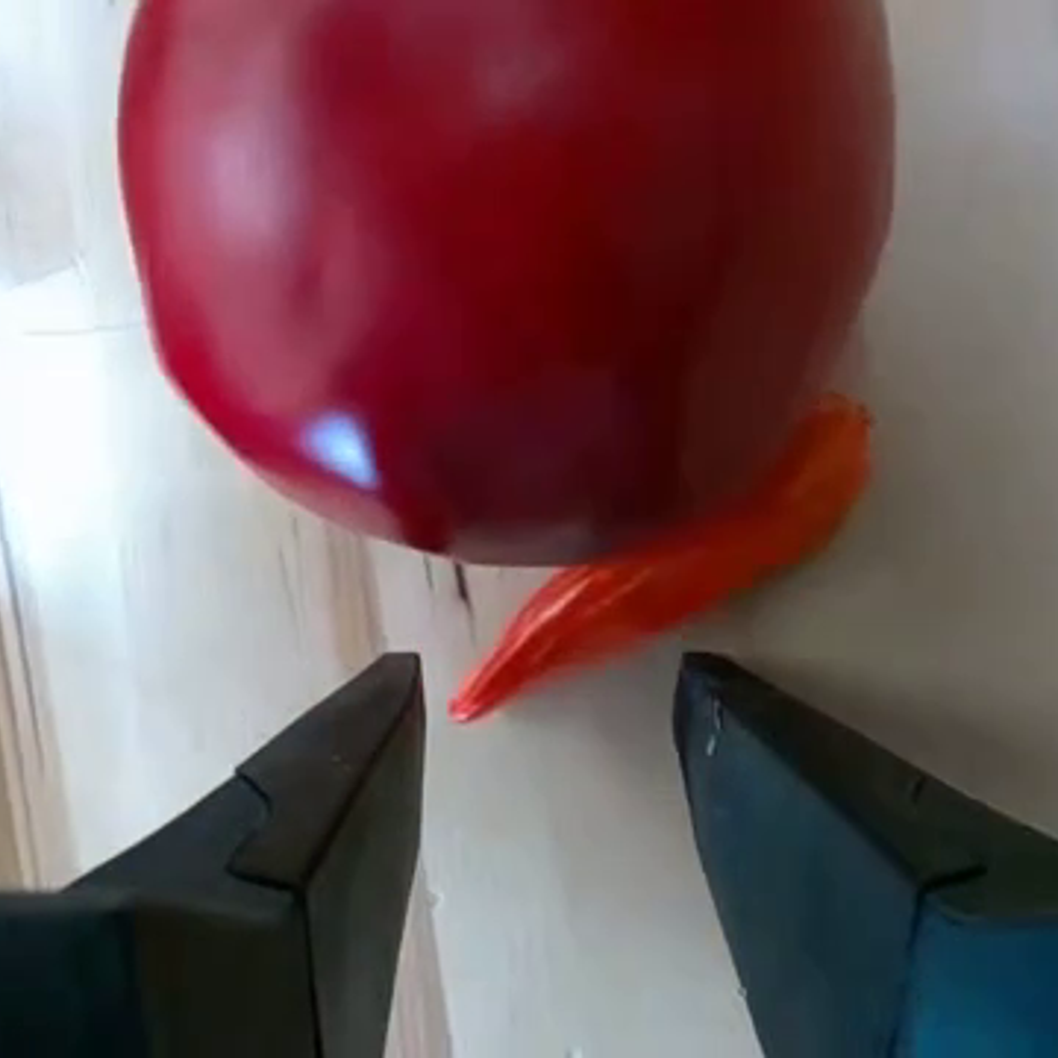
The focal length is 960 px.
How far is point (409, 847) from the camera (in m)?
0.092
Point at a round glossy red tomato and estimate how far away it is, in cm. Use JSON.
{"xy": [501, 251], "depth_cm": 6.0}
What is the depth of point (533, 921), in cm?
11.6
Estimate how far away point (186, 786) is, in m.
0.137
